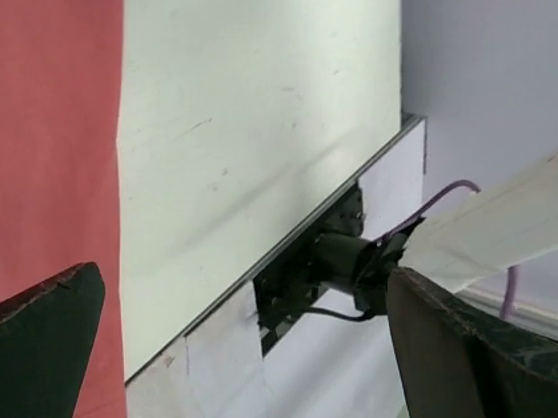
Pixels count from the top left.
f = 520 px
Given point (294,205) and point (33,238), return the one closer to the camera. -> point (33,238)
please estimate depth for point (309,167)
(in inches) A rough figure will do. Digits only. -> 21
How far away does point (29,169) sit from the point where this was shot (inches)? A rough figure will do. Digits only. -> 11
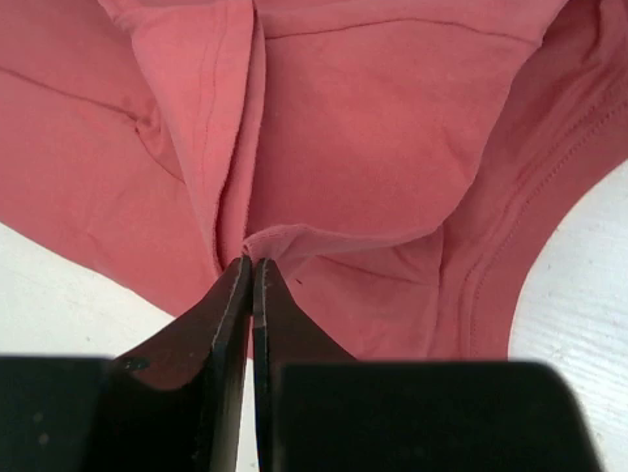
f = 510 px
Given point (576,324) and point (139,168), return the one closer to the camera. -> point (576,324)
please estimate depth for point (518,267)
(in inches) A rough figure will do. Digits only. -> 11
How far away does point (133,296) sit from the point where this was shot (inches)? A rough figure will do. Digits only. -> 14
